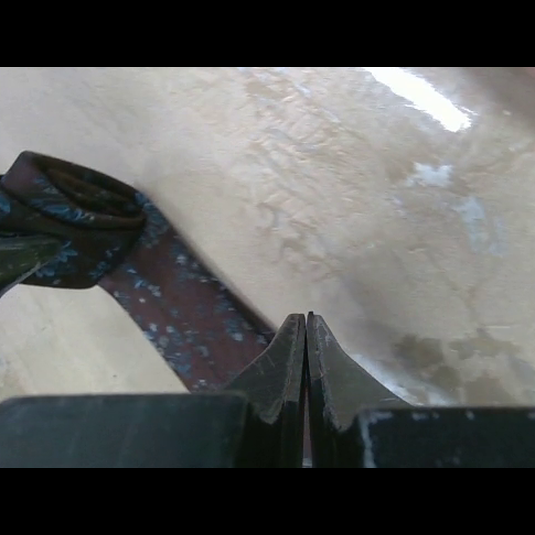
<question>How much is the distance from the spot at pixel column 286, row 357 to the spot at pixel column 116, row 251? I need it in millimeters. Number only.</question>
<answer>141</answer>
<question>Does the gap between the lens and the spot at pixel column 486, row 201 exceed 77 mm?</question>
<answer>yes</answer>
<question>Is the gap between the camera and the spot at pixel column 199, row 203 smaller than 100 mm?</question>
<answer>no</answer>
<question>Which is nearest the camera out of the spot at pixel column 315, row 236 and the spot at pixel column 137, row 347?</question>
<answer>spot at pixel column 315, row 236</answer>
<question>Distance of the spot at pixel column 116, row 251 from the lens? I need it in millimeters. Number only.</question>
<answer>218</answer>
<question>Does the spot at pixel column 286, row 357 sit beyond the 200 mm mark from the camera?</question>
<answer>no</answer>
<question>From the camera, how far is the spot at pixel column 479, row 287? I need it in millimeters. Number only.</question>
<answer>154</answer>
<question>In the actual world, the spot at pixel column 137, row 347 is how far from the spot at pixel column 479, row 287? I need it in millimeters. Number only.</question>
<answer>183</answer>
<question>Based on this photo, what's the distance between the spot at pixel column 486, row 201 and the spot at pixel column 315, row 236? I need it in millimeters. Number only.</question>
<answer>69</answer>
